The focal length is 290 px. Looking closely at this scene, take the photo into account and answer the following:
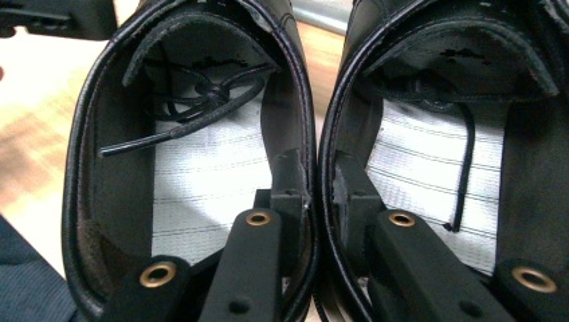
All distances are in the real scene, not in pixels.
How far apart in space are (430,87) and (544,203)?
0.090 metres

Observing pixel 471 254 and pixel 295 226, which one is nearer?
pixel 295 226

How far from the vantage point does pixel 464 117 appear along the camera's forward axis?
196 mm

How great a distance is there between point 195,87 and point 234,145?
4.7cm

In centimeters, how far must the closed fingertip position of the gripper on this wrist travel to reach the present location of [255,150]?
10.1

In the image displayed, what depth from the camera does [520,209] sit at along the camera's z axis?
0.163 m

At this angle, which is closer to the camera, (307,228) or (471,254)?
(307,228)

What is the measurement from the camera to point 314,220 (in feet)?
0.294

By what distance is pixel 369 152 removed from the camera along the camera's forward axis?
0.632ft

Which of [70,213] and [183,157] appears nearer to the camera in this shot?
[70,213]

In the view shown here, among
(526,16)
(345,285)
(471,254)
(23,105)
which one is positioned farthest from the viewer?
(23,105)

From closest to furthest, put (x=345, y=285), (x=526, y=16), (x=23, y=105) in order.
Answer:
(x=345, y=285) → (x=526, y=16) → (x=23, y=105)

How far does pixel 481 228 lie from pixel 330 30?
20.7 cm

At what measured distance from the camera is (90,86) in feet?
0.407

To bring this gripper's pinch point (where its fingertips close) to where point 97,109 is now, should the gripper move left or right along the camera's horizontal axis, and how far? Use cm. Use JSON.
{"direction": "left", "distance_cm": 9.2}

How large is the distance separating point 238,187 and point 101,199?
92 millimetres

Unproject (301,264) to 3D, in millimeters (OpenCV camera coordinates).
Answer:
(5, 29, 81)

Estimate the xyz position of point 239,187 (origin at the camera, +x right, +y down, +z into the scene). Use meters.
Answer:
(-0.031, 0.018, 0.204)

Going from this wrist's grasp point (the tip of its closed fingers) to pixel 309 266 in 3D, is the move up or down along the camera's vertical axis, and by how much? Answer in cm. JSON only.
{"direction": "down", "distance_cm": 2.3}

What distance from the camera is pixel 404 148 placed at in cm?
19.5

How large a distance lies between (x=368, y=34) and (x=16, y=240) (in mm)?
339

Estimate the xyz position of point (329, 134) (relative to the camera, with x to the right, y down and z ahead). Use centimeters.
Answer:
(1.5, -0.8, 9.5)

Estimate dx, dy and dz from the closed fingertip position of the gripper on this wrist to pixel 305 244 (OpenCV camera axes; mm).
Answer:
(-3, 18, -28)

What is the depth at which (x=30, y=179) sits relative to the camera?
25.3cm

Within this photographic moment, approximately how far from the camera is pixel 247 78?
7.76 inches

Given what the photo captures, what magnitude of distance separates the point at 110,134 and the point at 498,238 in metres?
0.224

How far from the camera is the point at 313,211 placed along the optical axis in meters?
0.091
